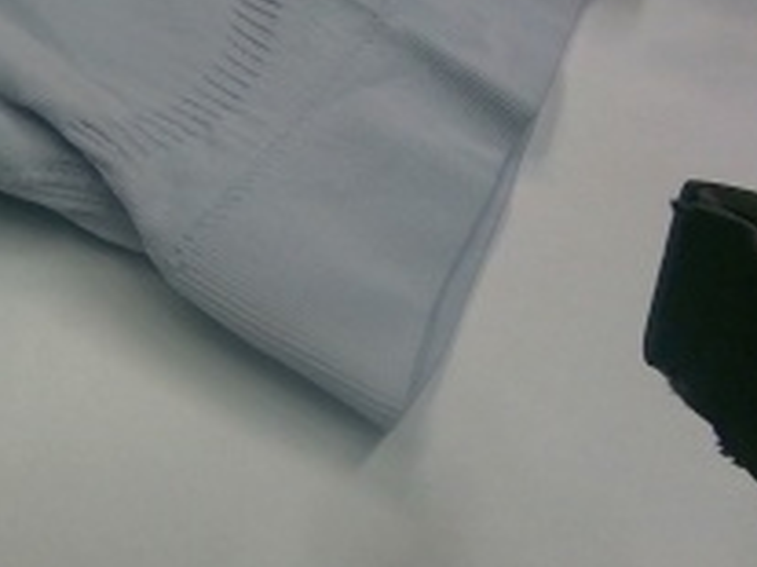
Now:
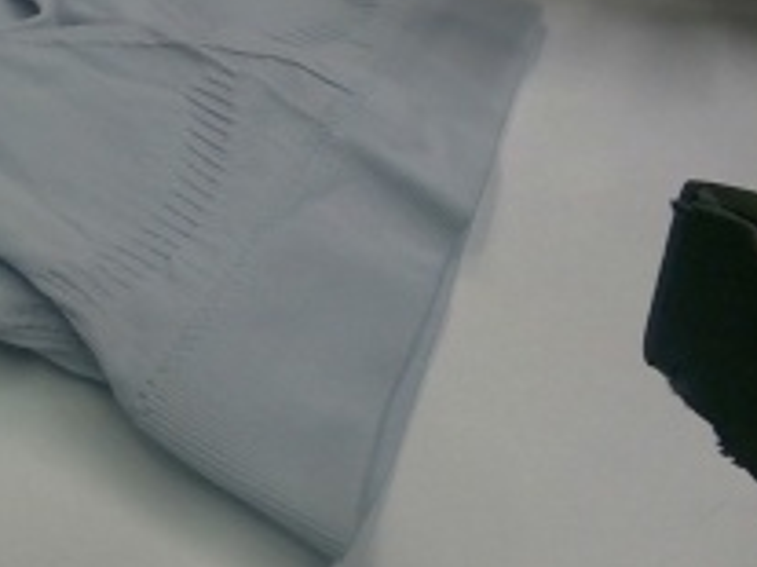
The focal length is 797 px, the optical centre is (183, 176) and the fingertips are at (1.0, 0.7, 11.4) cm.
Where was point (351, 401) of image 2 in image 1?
[404, 279]
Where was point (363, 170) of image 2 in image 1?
[420, 62]
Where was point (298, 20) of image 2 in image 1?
out of view
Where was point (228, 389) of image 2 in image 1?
[271, 250]
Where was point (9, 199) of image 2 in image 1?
[41, 58]
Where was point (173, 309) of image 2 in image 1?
[214, 171]
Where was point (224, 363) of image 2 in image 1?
[268, 226]
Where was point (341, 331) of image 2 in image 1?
[394, 211]
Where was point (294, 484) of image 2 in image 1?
[341, 348]
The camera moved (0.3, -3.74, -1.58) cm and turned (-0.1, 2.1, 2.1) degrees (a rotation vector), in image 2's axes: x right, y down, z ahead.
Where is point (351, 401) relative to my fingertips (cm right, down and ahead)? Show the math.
Same point in image 1: (404, 279)
Lens distortion: small
Without the rotation = (404, 279) rotated by (0.1, -2.1, -2.1) degrees = (376, 269)
Disparity in y = 269 − 401 = -132 px
Pixels from centre = 269 − 176 = 93 px
Depth = (focal length × move down − pixels from centre × move ahead) ÷ disparity = (797 × (-3.74) − 93 × (-1.58)) ÷ (-132) = (-2980.78 − (-146.94)) ÷ (-132) = -2833.84 ÷ (-132) = 21.5 cm
Right of the camera = (x − centre x) × depth ÷ focal length = (351 − 183) × 21.5 ÷ 797 = 4.5 cm
Down from the camera = (y − centre y) × depth ÷ focal length = (401 − 176) × 21.5 ÷ 797 = 6.1 cm
From the fingertips = (right, down, depth) − fingertips = (4.5, 6.1, 21.5) − (1.0, 0.7, 11.4) = (3.5, 5.4, 10.1) cm
If I closed now, would that point be between the fingertips? no
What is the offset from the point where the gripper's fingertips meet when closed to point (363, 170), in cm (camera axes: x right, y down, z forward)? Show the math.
Same point in image 1: (420, 62)
Lens distortion: small
Without the rotation = (420, 62) rotated by (0.1, -2.1, -2.1) degrees = (384, 54)
Disparity in y = 54 − 170 = -116 px
Pixels from centre = 54 − 176 = -122 px
Depth = (focal length × move down − pixels from centre × move ahead) ÷ disparity = (797 × (-3.74) − (-122) × (-1.58)) ÷ (-116) = (-2980.78 − 192.76) ÷ (-116) = -3173.54 ÷ (-116) = 27.4 cm
Right of the camera = (x − centre x) × depth ÷ focal length = (363 − 183) × 27.4 ÷ 797 = 6.2 cm
Down from the camera = (y − centre y) × depth ÷ focal length = (170 − 176) × 27.4 ÷ 797 = -0.2 cm
From the fingertips = (right, down, depth) − fingertips = (6.2, -0.2, 27.4) − (1.0, 0.7, 11.4) = (5.2, -0.9, 16.0) cm
If I closed now, would that point be between the fingertips? no
